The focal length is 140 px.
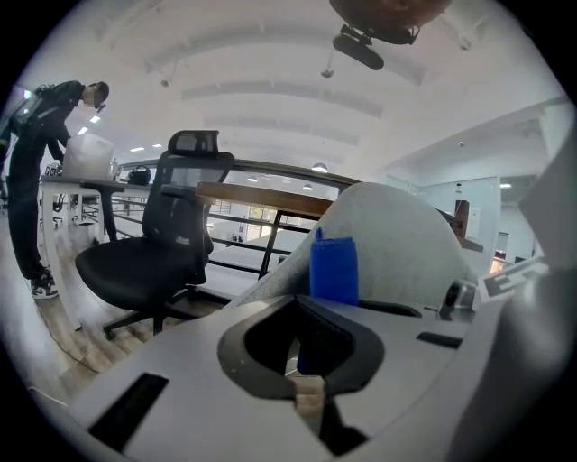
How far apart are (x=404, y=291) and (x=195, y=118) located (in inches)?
223.28

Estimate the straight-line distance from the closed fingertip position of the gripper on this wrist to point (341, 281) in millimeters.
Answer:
37

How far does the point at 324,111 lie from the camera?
2.85m

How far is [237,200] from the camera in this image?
0.744 feet

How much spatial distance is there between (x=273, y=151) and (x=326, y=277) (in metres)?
5.92

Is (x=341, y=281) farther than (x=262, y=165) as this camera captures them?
No

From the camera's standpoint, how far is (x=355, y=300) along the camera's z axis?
0.11m

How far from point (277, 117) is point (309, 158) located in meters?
2.20

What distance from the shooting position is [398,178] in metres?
3.04

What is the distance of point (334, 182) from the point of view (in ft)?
2.80

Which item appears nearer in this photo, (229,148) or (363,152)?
(363,152)

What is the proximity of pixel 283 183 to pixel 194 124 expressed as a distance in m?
4.44

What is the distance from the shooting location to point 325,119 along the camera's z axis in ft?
10.25

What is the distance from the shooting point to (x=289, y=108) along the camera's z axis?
2938 millimetres

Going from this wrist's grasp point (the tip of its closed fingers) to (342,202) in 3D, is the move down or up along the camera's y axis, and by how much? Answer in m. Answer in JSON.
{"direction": "up", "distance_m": 0.094}

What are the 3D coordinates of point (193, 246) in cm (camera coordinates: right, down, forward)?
(-36.2, 6.0, 44.4)

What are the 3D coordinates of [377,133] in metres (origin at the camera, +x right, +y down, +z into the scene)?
(2.146, -2.404, 2.639)

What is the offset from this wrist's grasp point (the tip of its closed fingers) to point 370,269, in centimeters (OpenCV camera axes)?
(11.4, 0.6, 7.7)

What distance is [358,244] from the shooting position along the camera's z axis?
0.604 feet

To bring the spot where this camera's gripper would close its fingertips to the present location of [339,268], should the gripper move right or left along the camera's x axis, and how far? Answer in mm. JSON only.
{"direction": "right", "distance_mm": 34}

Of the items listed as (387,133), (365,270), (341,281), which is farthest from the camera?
(387,133)

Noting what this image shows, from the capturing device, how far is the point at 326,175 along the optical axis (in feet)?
2.76

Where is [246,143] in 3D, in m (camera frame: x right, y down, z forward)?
(-1.713, -3.366, 4.643)

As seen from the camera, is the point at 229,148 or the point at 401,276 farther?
the point at 229,148

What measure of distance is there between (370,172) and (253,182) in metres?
5.13

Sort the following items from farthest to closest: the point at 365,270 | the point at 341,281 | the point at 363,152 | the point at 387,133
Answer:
the point at 363,152
the point at 387,133
the point at 365,270
the point at 341,281

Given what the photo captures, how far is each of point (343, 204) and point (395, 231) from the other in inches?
4.21
